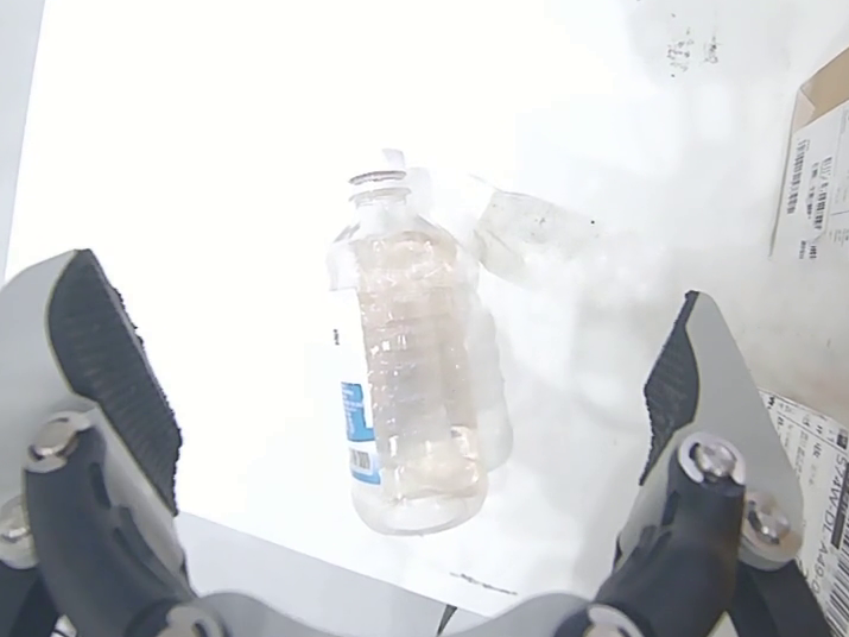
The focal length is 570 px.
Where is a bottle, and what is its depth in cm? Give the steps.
Location: (399, 276)
Endpoints: (392, 152), (419, 532)
Span in pixels = sqrt((419 - 392)^2 + (532 - 152)^2) = 381 px
Physical span: about 19.6 cm
Distance from the camera = focal length * physical span / span in pixels = 570 * 19.6 / 381 = 29.3 cm
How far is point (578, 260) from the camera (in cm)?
29.3
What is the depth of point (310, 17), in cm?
33.0
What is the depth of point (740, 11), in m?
0.271
